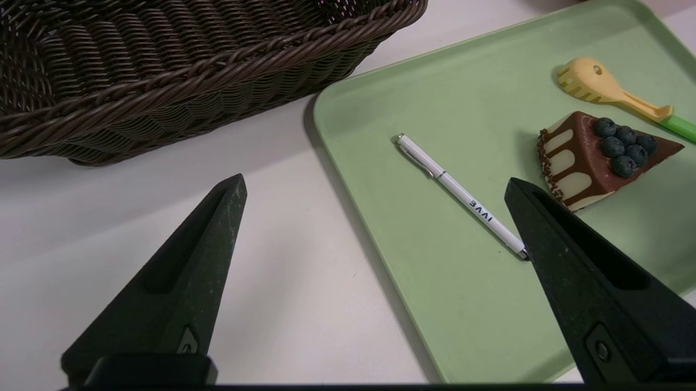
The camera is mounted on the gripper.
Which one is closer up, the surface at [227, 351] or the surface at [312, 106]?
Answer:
the surface at [227, 351]
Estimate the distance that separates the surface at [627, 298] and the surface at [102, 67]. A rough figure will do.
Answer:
0.35 m
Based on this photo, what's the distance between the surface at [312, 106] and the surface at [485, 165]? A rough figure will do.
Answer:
0.16 m
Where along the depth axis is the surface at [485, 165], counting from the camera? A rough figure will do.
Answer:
0.29 m
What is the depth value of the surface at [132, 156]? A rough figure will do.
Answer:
0.27 m
